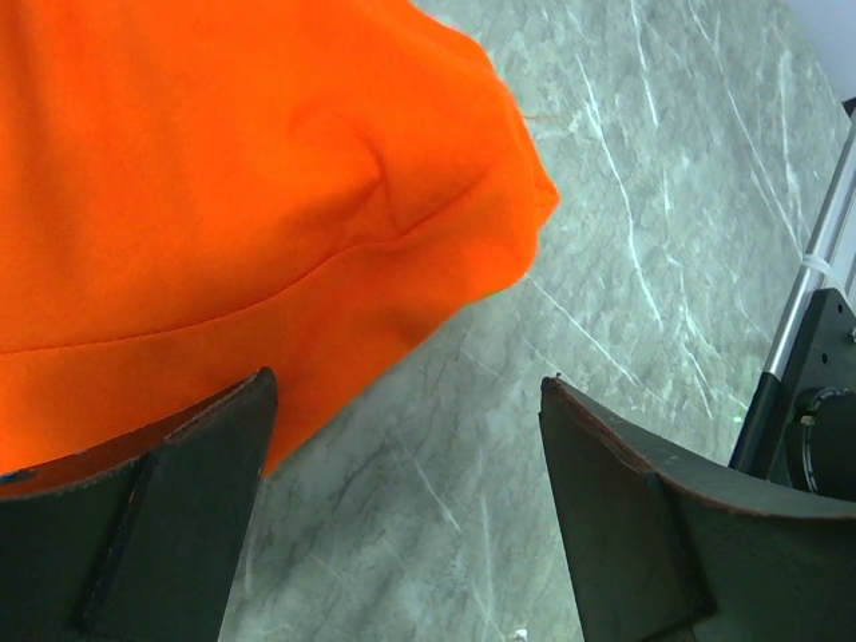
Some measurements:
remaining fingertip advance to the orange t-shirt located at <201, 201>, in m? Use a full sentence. The forward distance from the fingertips along the gripper's pointing direction to the orange t-shirt located at <201, 201> is 0.035m.
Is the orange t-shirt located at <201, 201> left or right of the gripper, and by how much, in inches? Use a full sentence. For the fingers to line up with the orange t-shirt located at <201, 201>, the hand should shift 2.2in left.
